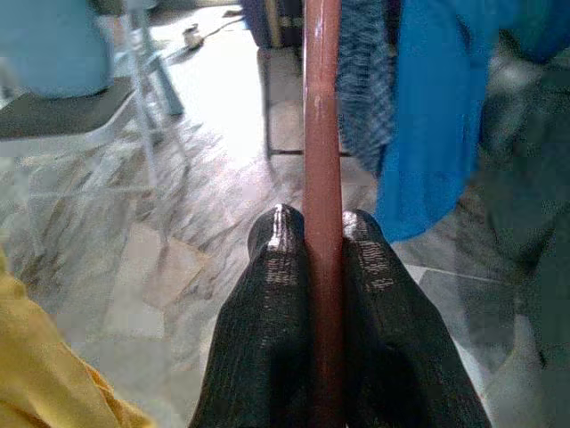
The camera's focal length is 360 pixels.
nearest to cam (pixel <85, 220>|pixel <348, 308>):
Pixel <348, 308>
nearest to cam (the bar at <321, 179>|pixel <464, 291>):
The bar at <321, 179>
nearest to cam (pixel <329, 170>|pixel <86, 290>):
Pixel <329, 170>
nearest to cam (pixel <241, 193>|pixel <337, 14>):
Pixel <337, 14>
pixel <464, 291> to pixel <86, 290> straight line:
1.00 m
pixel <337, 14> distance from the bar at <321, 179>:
0.05 m
